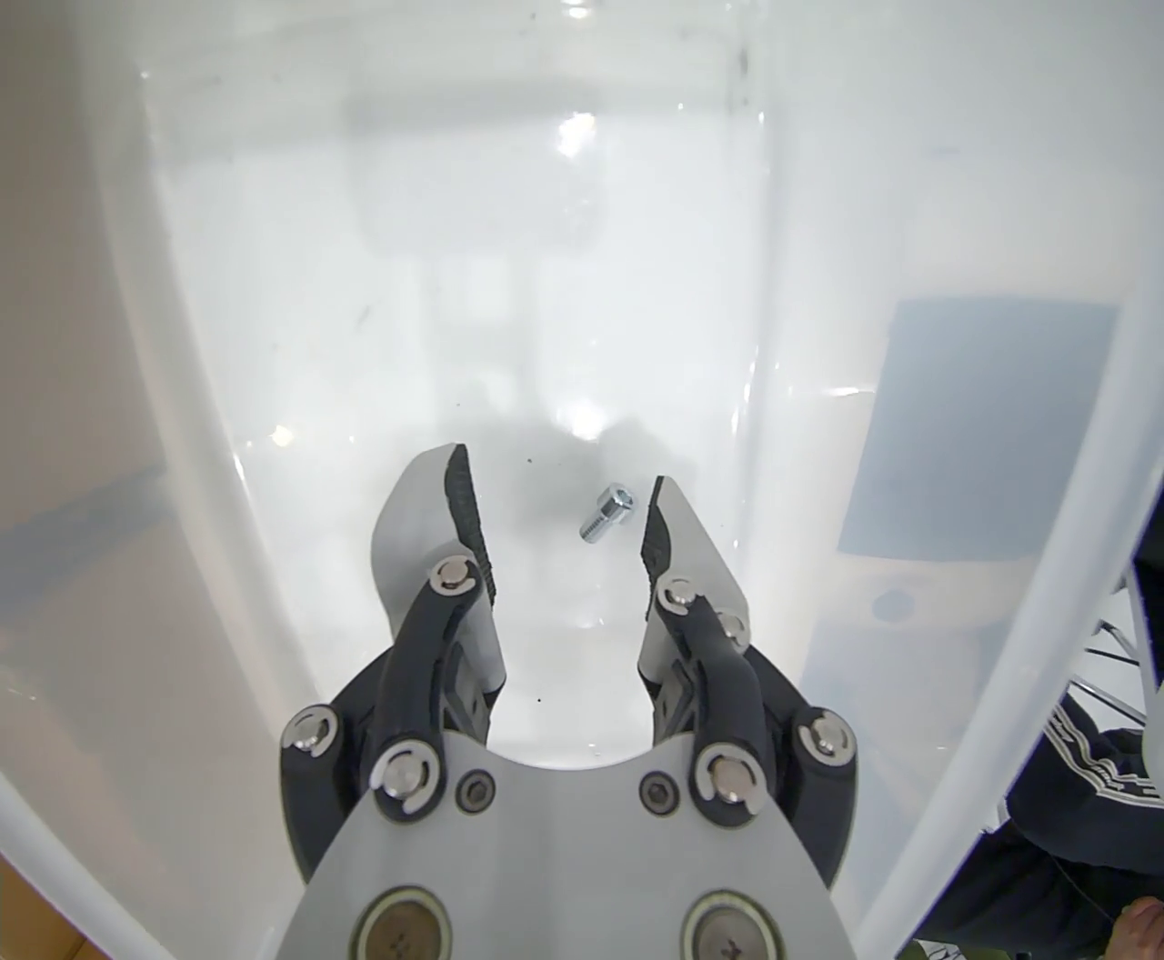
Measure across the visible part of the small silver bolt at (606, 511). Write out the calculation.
Real size: about 2.4 cm
Opposite edges: (581, 537), (627, 491)
Size in pixels = sqrt((627 - 581)^2 + (537 - 491)^2) = 65 px
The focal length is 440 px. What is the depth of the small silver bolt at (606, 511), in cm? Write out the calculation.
Depth = focal length * real size / size in pixels = 440 * 2.4 / 65 = 16.2 cm
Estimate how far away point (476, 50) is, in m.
0.10
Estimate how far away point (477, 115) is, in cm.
10.9
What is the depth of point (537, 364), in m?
0.13
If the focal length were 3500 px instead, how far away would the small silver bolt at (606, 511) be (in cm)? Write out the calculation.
Depth = focal length * real size / size in pixels = 3500 * 2.4 / 65 = 129.2 cm
